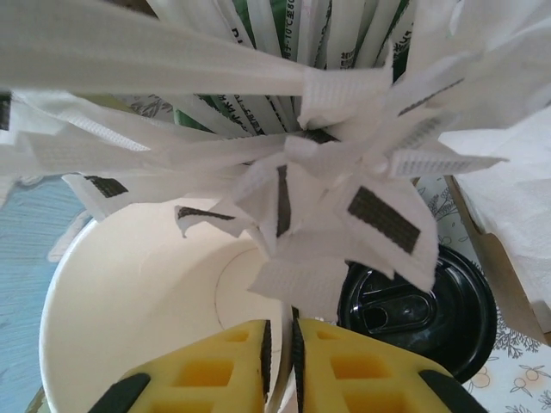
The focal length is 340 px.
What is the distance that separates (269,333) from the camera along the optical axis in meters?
0.083

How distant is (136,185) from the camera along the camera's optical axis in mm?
80

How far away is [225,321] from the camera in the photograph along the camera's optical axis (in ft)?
0.576

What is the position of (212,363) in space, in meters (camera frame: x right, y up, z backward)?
(-0.014, -0.033, -0.070)

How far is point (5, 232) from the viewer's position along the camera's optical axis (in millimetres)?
95

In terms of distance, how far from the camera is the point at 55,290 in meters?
0.114

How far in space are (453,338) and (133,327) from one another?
18.9 centimetres

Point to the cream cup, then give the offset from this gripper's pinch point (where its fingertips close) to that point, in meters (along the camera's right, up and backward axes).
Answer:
(129,292), offset (-0.063, 0.000, -0.046)

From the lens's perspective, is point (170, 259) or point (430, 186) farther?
point (430, 186)

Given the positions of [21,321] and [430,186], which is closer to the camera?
[21,321]

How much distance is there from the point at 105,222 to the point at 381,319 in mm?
179

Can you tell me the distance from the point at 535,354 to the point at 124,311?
0.249 m

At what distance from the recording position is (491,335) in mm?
197

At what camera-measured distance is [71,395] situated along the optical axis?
0.375 ft

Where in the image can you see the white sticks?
(344, 206)

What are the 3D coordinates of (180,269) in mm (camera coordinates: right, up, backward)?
(-45, -29, -155)

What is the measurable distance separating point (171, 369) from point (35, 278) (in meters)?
0.079

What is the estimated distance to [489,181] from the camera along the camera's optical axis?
206mm

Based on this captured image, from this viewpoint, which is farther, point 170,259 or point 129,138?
point 170,259
